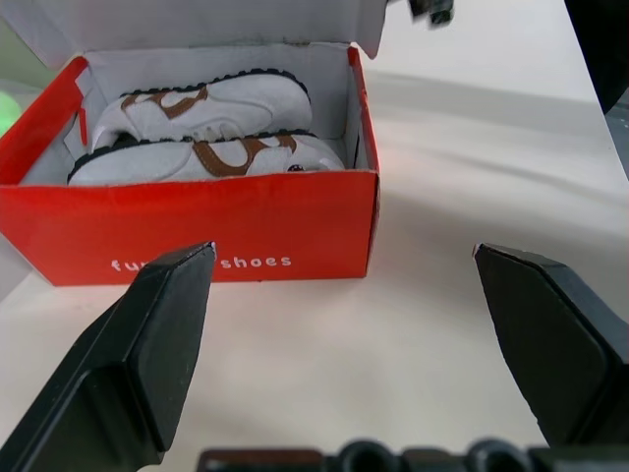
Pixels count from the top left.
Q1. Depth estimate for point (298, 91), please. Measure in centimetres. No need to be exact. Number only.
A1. 26

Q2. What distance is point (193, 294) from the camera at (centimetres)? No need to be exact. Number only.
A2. 9

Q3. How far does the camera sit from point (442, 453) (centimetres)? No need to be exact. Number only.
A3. 6

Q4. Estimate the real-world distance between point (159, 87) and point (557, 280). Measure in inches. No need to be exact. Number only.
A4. 12

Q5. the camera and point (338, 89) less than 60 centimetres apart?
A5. Yes

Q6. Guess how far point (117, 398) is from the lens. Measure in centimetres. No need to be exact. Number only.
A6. 6

